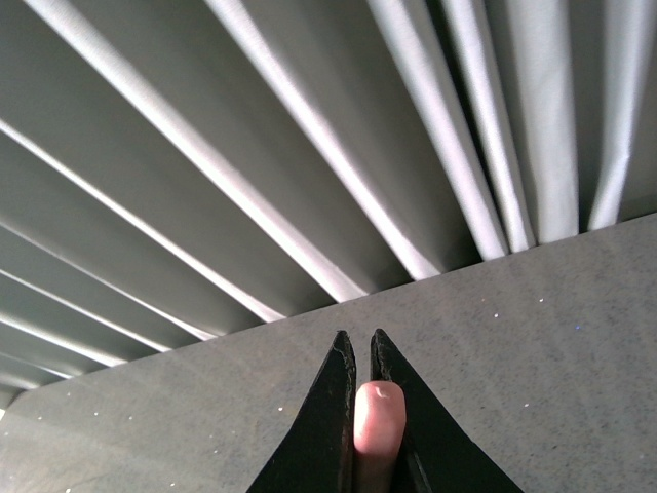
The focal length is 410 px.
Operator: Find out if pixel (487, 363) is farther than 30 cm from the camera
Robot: yes
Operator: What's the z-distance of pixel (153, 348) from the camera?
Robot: 79.7 cm
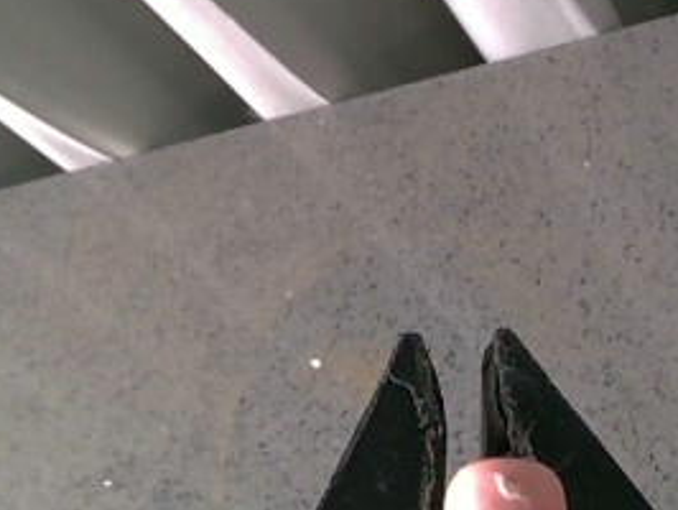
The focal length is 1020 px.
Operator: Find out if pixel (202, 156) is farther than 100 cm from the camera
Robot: no
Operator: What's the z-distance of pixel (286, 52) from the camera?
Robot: 51.8 cm
